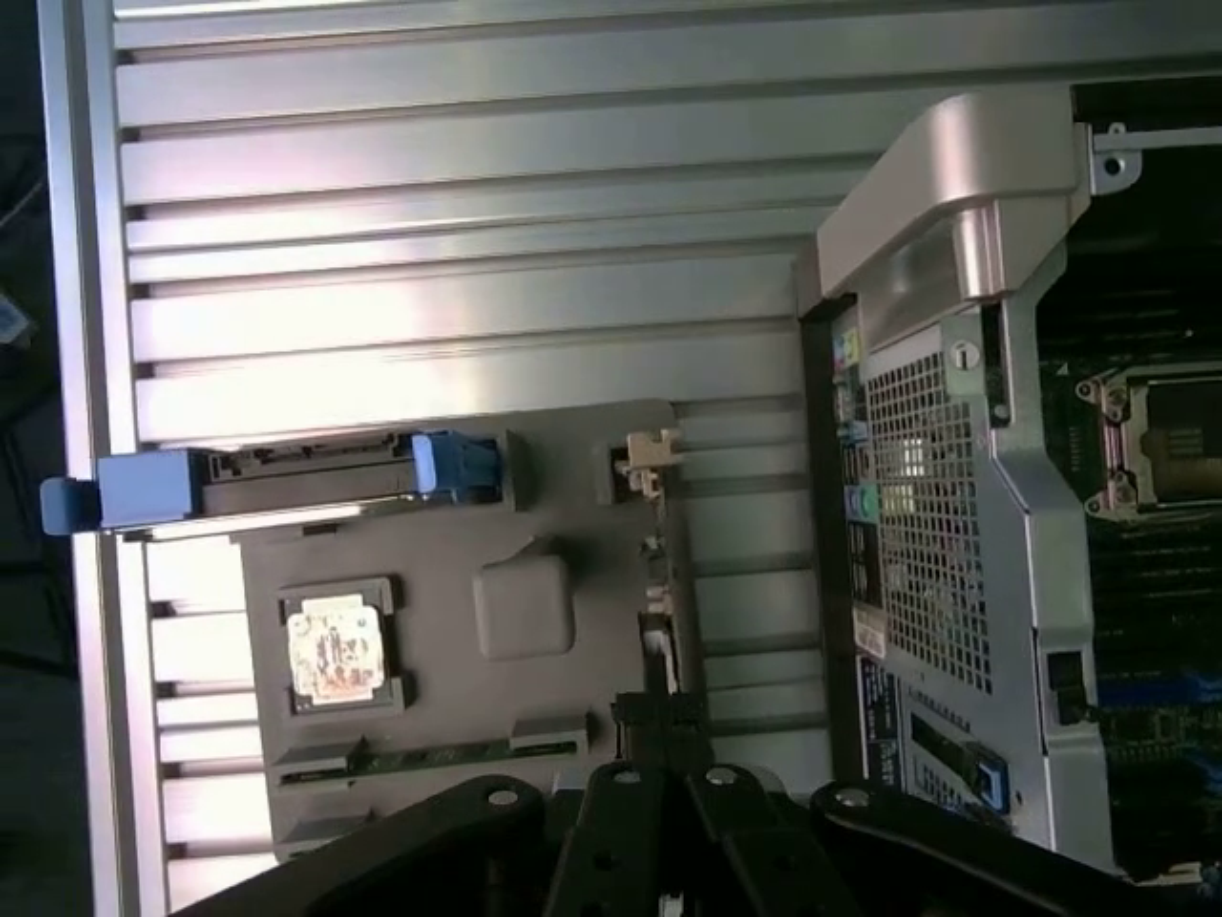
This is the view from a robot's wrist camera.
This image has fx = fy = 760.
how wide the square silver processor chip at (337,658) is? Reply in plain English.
I'd say 44 mm.
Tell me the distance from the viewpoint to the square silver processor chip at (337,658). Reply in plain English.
I'd estimate 347 mm.
